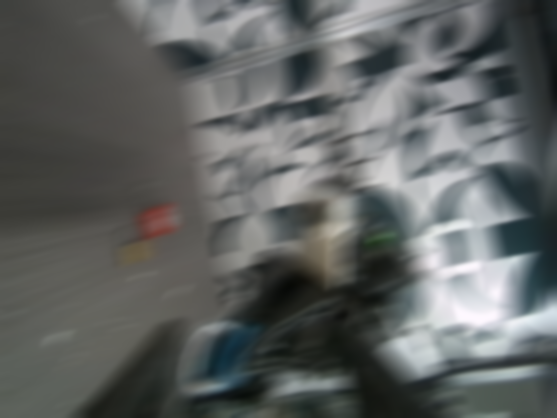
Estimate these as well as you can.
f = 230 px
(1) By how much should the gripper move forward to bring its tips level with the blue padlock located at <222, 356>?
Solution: 19 millimetres
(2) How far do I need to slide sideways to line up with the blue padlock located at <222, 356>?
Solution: 19 millimetres to the left
